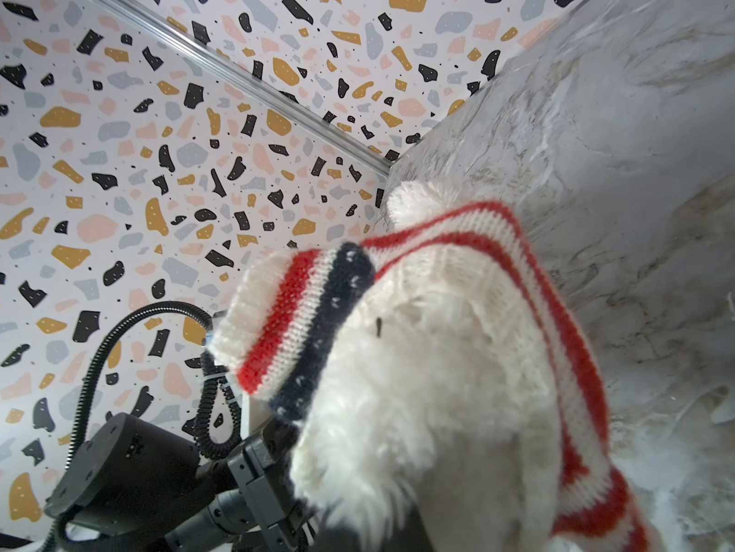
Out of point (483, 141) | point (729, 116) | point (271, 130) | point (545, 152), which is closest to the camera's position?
point (729, 116)

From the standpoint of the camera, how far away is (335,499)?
6.4cm

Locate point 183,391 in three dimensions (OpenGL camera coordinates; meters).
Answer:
(-0.382, -0.223, -0.649)

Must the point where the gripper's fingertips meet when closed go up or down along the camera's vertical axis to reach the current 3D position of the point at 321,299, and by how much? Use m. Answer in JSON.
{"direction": "up", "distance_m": 0.043}

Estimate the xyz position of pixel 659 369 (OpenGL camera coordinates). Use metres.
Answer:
(0.202, -0.060, -0.213)

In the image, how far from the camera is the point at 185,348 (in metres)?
0.658

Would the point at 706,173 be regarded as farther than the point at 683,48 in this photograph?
No

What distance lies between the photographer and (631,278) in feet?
0.809

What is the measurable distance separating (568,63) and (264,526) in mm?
544

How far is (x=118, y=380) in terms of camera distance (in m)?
0.607

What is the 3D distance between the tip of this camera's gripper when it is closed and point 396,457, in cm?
3.4

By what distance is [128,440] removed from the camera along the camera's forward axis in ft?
0.660

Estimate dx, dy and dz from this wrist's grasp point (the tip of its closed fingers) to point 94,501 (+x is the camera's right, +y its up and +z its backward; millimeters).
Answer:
(-157, -72, -87)

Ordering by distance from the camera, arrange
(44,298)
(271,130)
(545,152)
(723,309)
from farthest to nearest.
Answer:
(271,130) → (44,298) → (545,152) → (723,309)

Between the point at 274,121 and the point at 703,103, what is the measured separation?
0.770 metres

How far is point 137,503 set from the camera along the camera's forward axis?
19.6cm

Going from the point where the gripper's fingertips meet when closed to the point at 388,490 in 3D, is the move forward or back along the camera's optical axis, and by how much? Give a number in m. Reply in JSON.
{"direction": "back", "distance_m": 0.025}

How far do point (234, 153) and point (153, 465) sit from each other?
67.9cm

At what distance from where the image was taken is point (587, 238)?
0.290 metres

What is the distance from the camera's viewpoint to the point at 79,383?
584mm

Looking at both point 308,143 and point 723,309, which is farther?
point 308,143

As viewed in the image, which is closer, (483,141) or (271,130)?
(483,141)

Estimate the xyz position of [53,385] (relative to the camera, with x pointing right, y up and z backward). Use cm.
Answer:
(-56.7, -18.5, -56.8)

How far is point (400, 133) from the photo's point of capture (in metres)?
0.771

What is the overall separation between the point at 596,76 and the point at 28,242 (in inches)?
36.12

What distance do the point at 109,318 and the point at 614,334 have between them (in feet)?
2.598

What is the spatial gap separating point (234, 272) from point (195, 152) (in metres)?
0.267
